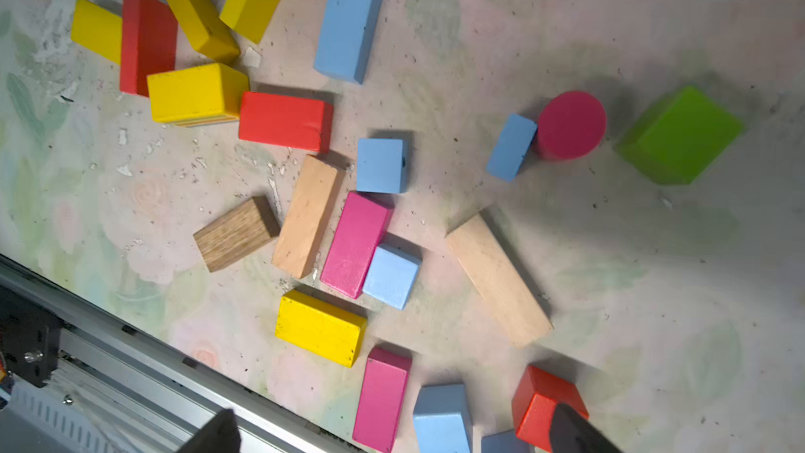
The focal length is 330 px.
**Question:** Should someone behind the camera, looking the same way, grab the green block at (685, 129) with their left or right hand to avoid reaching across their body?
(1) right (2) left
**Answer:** (1)

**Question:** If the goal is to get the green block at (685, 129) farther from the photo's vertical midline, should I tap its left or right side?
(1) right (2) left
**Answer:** (2)

